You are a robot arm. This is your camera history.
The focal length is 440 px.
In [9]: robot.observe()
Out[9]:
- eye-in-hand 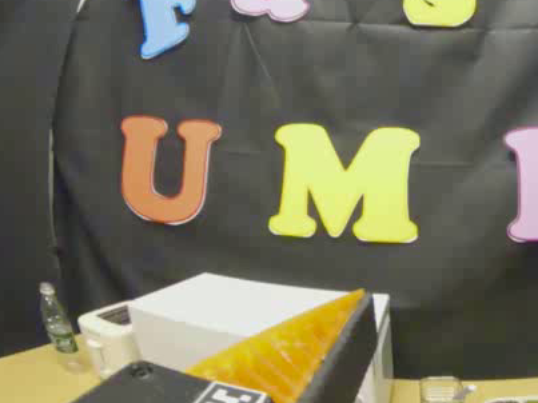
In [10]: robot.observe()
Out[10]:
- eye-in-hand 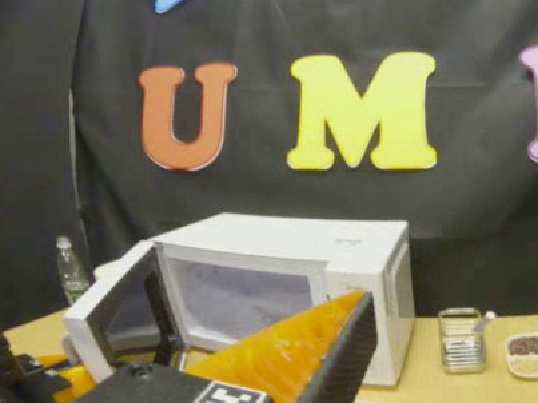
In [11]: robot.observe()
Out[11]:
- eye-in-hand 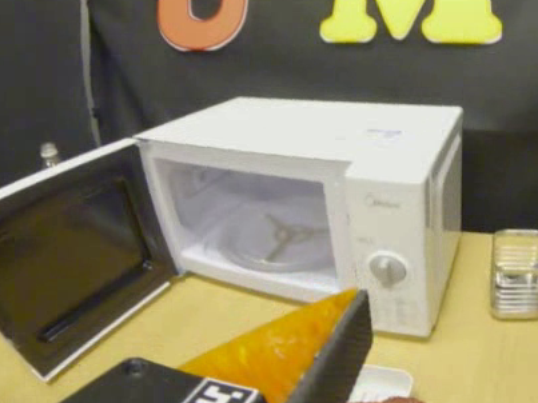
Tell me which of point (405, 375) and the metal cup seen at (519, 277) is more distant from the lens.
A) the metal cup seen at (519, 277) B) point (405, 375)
A) the metal cup seen at (519, 277)

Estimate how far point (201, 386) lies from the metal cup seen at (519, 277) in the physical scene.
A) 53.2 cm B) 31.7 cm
A) 53.2 cm

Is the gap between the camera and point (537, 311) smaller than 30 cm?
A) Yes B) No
B) No

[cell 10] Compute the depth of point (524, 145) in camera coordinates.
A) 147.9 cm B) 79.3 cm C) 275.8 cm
B) 79.3 cm

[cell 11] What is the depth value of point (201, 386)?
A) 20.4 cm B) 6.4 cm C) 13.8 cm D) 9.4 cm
D) 9.4 cm

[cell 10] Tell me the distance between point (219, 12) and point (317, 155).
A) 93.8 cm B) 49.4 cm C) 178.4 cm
B) 49.4 cm

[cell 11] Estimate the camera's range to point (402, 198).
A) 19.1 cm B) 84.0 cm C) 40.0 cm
C) 40.0 cm

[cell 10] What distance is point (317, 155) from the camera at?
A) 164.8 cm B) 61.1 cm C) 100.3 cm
C) 100.3 cm

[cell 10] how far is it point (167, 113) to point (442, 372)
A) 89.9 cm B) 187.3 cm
A) 89.9 cm

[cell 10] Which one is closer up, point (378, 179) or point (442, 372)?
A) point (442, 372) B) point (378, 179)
A) point (442, 372)

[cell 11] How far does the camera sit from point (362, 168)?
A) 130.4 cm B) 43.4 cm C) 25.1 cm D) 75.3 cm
B) 43.4 cm

